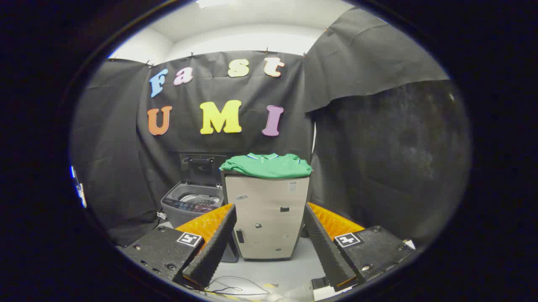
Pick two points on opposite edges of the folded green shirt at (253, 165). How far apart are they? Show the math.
Actual span: about 39.3 cm
Opposite edges: (221, 165), (310, 166)
Span in the image = sqrt((310 - 221)^2 + (166 - 165)^2) = 89 px
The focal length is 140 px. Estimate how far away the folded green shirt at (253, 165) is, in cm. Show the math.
Distance = focal length * actual span / span in the image = 140 * 39.3 / 89 = 61.8 cm
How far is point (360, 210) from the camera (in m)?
0.647
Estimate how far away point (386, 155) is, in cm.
50.0
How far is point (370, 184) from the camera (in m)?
0.599
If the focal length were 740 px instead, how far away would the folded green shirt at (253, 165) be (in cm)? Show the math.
Distance = focal length * actual span / span in the image = 740 * 39.3 / 89 = 326.8 cm
